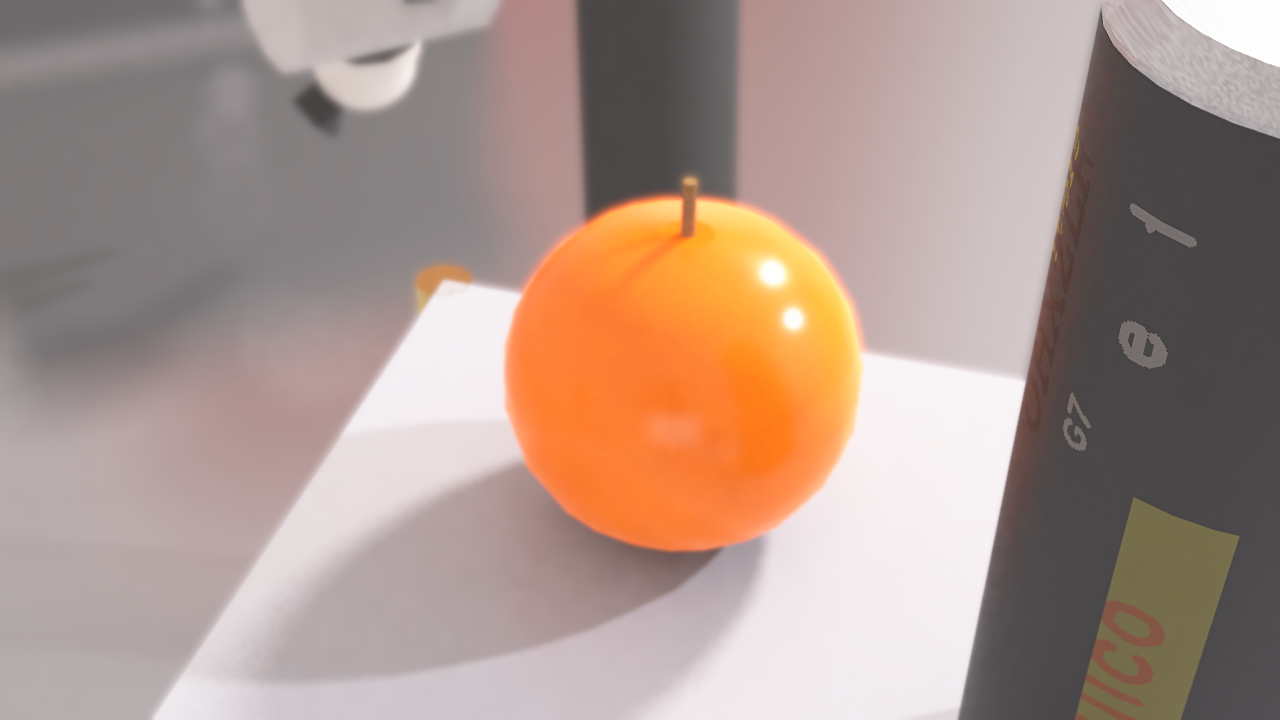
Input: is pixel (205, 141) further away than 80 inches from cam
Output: no
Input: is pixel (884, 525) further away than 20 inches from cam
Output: no
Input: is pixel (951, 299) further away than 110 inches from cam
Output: no
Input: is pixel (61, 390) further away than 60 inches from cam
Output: no
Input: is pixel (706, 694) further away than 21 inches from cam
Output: no
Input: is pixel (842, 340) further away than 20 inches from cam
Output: no
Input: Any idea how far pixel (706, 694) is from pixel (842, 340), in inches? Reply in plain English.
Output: My estimate is 2.5 inches.
